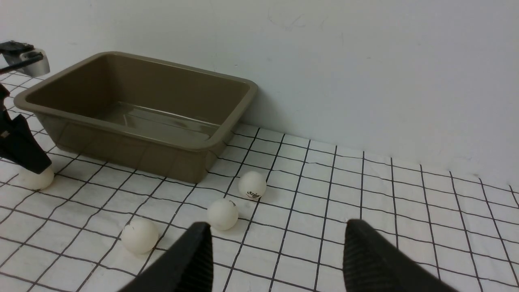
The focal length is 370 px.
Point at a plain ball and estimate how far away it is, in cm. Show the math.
Location: (139, 235)
Edge pixels: (128, 224), (152, 248)
Span in the image = sqrt((152 - 128)^2 + (248 - 224)^2) = 34 px
Actual span: about 4.0 cm
Depth = focal length * actual span / span in the image = 370 * 4.0 / 34 = 43.5 cm
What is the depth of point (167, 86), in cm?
68.0
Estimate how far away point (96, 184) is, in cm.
53.1
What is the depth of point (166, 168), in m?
0.541
